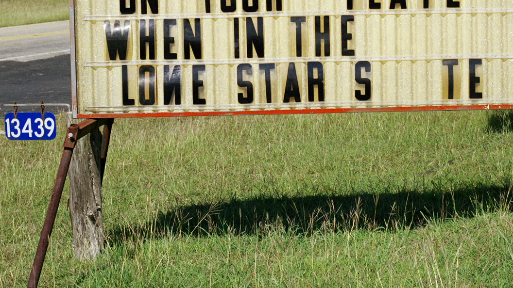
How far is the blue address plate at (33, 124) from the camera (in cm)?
575.8
